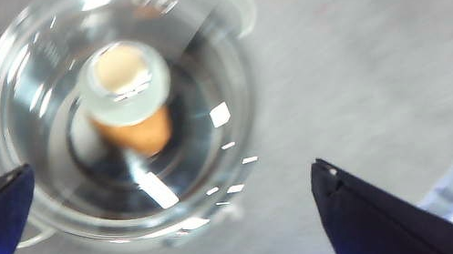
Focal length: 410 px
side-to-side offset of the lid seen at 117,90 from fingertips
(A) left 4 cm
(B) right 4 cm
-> (A)
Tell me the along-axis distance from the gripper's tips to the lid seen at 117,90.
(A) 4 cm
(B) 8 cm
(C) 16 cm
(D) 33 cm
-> (C)
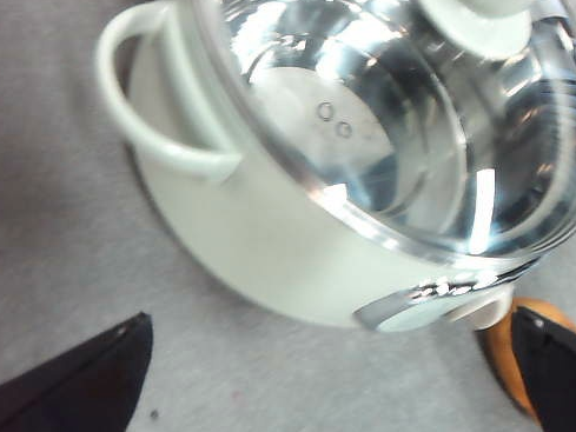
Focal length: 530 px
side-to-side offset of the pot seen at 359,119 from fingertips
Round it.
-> Right 2 cm
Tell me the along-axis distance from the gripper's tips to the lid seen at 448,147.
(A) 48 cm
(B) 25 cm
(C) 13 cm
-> (B)
